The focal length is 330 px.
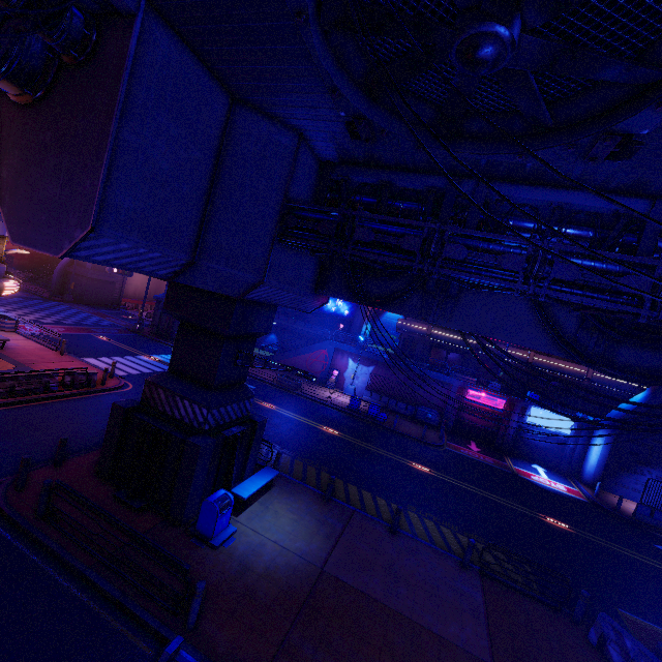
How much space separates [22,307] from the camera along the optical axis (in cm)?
3325

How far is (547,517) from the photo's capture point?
18.5 m

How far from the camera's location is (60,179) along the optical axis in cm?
696

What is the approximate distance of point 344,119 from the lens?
8625mm

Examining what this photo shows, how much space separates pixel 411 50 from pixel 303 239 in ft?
18.5

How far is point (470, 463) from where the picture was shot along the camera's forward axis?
934 inches

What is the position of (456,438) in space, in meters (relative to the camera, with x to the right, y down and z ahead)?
(11.12, 9.48, 29.30)

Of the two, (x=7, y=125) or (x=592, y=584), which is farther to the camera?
(x=592, y=584)

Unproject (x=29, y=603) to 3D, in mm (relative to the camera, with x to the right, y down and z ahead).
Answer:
(-6675, 6034, 7328)

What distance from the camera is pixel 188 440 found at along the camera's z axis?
10.4 m

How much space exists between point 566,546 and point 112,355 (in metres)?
31.5

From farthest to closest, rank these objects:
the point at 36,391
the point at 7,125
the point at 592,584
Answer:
the point at 36,391 > the point at 592,584 > the point at 7,125

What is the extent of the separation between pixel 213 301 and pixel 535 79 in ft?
31.7

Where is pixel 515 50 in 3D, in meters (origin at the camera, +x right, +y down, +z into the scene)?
(2.33, -3.54, 4.18)

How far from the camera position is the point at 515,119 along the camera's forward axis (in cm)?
598

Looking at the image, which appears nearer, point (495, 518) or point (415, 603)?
point (415, 603)

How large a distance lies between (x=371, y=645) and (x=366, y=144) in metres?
11.9

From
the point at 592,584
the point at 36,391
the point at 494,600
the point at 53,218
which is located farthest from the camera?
the point at 36,391

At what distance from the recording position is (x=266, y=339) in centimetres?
4469

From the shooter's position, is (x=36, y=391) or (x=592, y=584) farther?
(x=36, y=391)

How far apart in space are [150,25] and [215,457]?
456 inches

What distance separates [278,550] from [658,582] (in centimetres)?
1768

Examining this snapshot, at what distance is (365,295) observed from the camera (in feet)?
40.2
